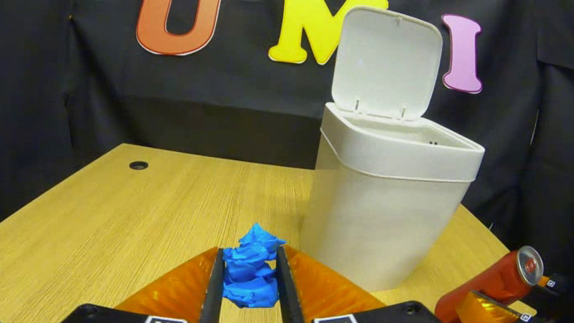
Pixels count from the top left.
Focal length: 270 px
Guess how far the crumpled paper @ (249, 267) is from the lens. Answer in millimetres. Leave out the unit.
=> 131
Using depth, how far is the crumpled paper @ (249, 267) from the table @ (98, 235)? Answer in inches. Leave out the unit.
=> 14.4
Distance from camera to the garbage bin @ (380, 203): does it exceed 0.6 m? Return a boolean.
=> False
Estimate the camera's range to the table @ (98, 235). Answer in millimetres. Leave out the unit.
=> 344
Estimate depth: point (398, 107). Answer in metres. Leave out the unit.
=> 0.402
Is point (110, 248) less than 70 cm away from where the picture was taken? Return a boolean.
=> True
